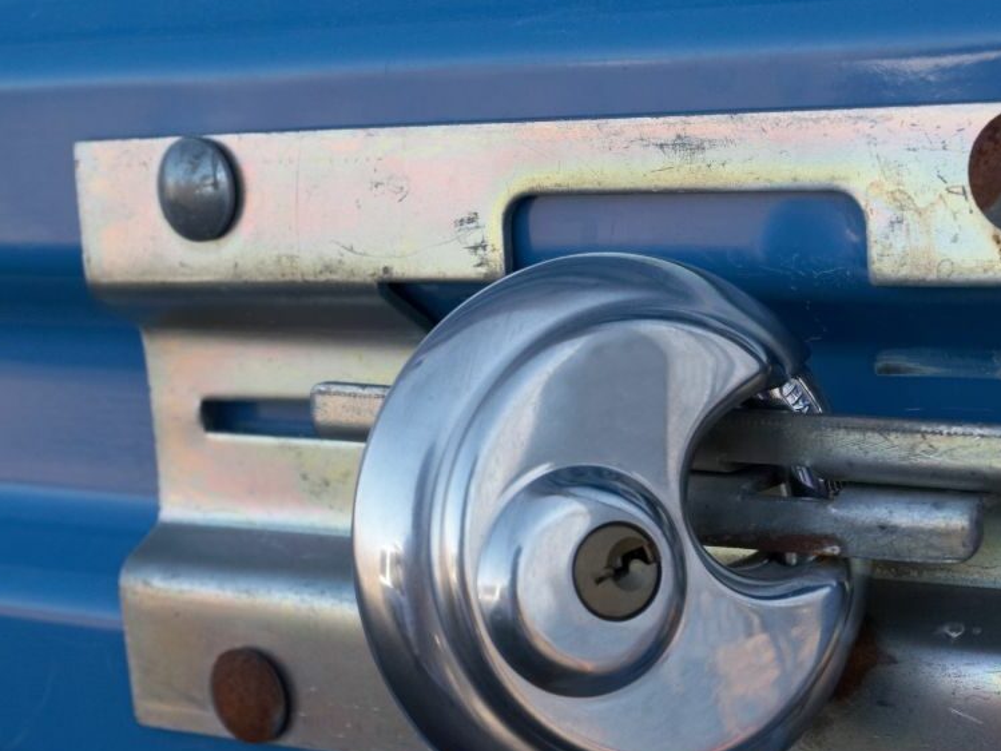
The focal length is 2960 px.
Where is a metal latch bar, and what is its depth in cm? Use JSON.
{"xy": [861, 453], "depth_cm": 38.0}
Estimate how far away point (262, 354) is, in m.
0.472
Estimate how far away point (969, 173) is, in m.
0.383
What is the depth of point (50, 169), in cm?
49.7
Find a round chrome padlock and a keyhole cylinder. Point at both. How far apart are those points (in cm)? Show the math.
Round chrome padlock: at (586, 548), depth ≈ 37.1 cm
Keyhole cylinder: at (618, 572), depth ≈ 37.5 cm
Offset across the image ≈ 0.5 cm
Depth offset = 37.5 − 37.1 = 0.4 cm
Straight-line distance = √(offset across the image² + depth offset²) = √(0.5² + 0.4²) = 0.6 cm
